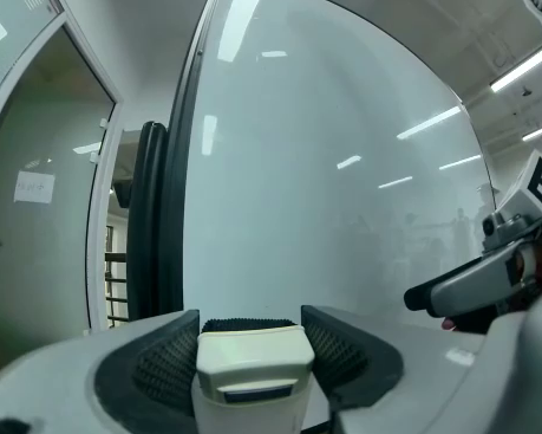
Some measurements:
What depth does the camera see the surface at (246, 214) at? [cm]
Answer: 14.1 cm
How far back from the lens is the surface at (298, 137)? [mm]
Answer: 171 mm
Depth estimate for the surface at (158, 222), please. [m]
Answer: 0.113 m
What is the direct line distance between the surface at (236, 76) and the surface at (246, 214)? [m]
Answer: 0.151 m
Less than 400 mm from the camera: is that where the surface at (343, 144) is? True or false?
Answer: true
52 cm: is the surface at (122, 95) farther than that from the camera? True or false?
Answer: true
